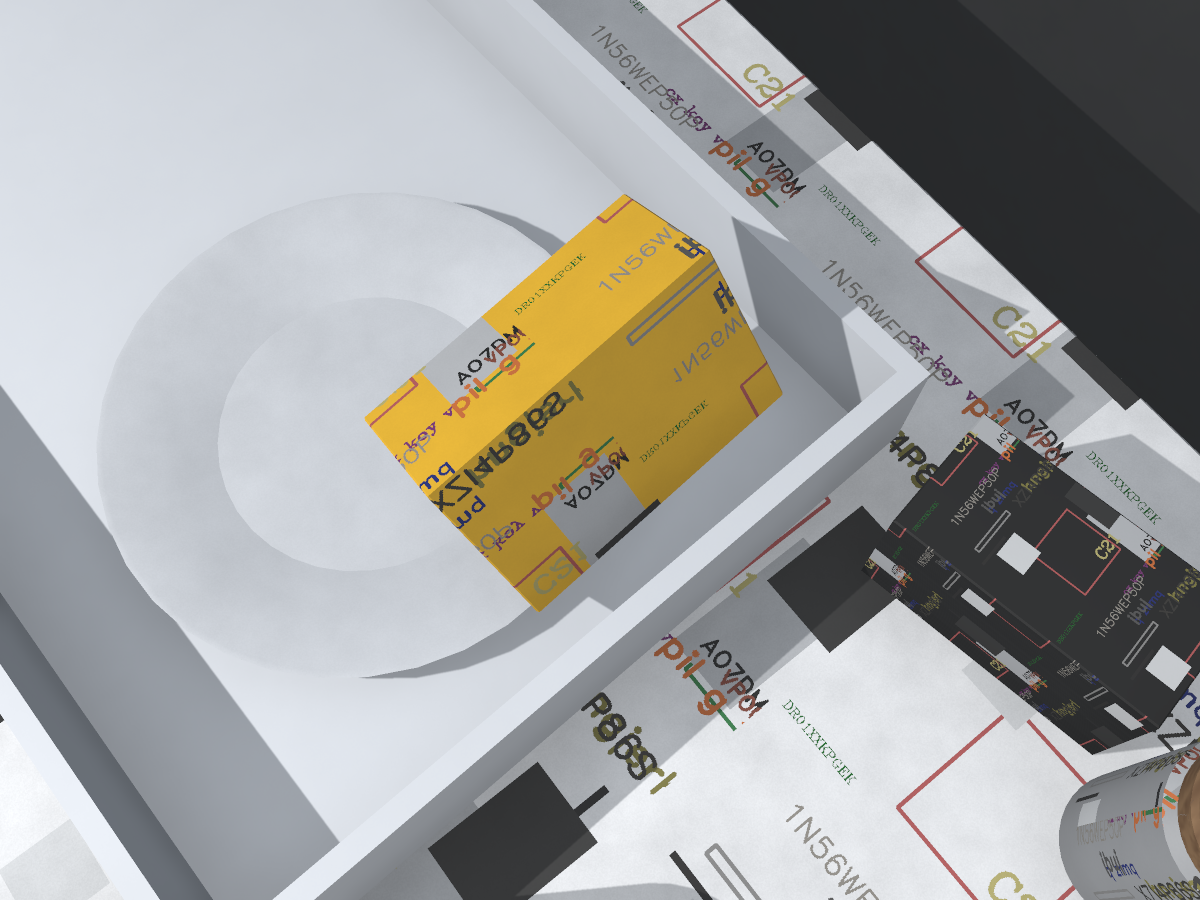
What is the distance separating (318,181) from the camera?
27.08 inches

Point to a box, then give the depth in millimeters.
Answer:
[580, 399], 506 millimeters

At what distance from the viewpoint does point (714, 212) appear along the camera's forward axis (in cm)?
60.5

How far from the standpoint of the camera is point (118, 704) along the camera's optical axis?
1.912ft

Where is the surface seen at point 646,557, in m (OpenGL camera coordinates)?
(0.023, -0.053, -0.604)

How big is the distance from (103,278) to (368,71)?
0.624ft

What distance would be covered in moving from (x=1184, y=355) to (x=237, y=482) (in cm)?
88.6

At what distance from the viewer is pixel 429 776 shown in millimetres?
498

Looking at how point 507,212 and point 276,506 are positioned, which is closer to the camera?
point 276,506

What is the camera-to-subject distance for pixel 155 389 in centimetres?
62.7

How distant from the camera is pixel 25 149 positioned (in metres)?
0.699

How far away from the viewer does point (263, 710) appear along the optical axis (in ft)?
1.904

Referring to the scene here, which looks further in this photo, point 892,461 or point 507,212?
point 507,212

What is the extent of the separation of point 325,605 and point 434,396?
0.132m

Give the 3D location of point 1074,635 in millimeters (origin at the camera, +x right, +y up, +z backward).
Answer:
(196, -77, -511)

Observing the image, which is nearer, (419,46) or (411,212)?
(411,212)

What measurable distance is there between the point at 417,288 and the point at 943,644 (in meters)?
0.322

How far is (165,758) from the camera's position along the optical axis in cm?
57.3
